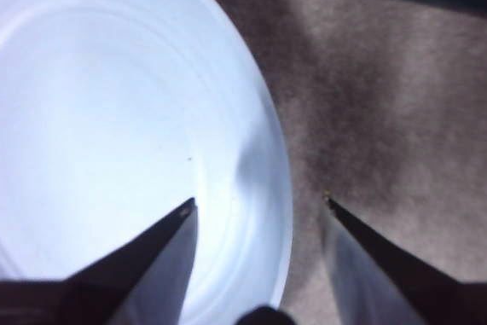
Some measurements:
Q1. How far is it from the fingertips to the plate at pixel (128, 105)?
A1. 75 mm

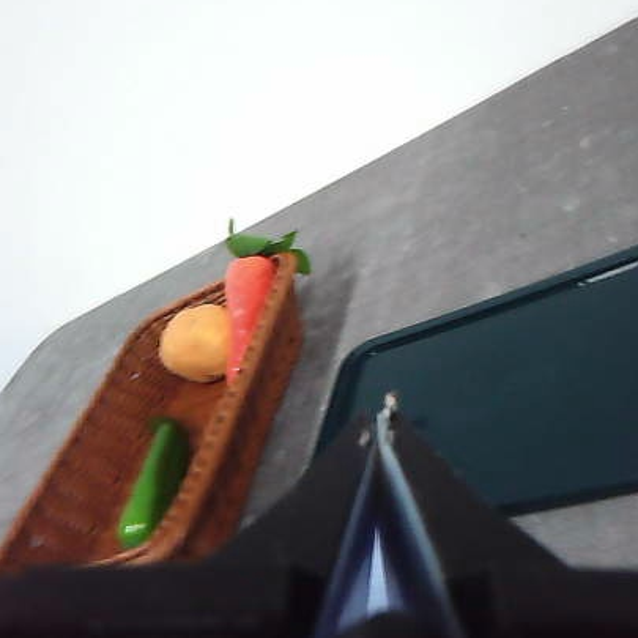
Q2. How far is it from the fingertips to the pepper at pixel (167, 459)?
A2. 417 mm

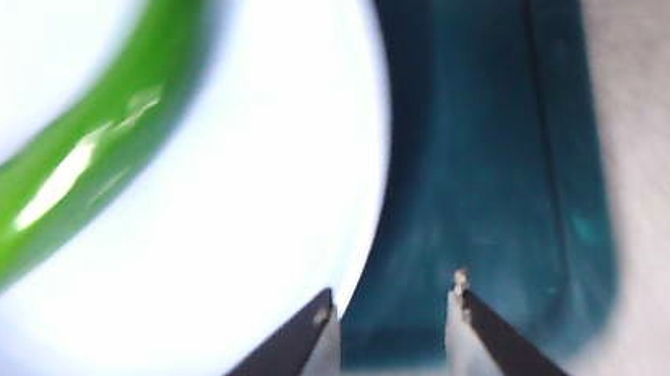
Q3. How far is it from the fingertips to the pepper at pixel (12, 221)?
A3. 137 mm

